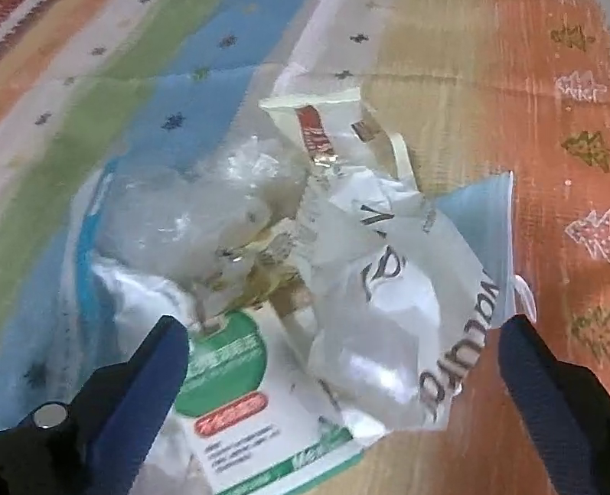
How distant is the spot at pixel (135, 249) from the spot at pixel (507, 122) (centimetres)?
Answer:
~25.9 cm.
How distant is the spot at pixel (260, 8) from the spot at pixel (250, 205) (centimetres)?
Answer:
~31.6 cm.
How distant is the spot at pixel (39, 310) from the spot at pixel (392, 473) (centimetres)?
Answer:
~26.5 cm.
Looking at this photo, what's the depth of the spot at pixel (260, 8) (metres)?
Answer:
~0.462 m.
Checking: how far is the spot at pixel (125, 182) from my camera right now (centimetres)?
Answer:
~25.3 cm.
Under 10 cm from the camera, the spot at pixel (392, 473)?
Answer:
No.
